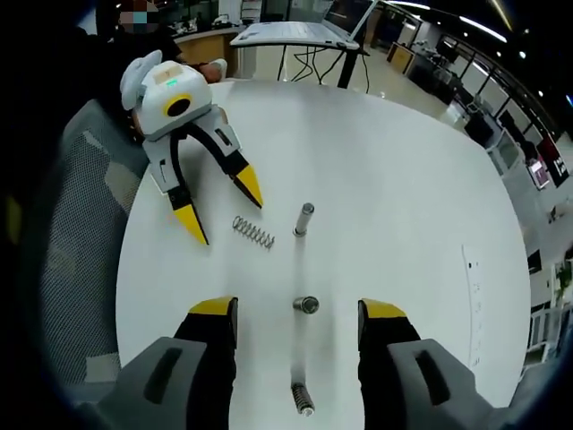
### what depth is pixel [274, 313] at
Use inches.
7.3 in.

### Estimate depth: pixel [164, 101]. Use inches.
4.0 in.

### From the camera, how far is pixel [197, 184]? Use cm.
24.0 cm.

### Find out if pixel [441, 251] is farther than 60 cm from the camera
No.

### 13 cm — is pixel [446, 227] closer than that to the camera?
No.

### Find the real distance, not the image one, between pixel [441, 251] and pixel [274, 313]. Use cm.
27.7 cm.

